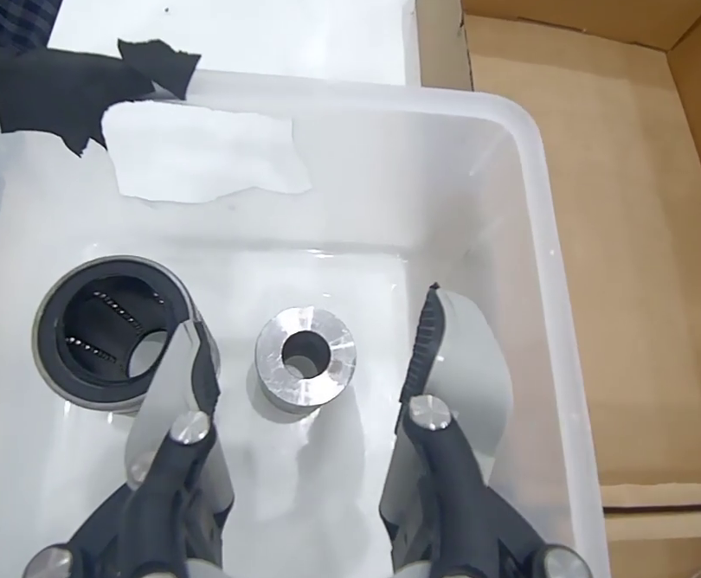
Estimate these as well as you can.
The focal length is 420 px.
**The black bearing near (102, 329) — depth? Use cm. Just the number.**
15.2

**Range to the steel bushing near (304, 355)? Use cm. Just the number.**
16.7

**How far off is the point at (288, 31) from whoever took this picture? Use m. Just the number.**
0.280

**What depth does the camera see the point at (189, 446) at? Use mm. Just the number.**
80

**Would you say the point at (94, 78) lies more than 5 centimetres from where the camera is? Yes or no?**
yes

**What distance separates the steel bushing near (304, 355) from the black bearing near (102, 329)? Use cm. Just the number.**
7.8

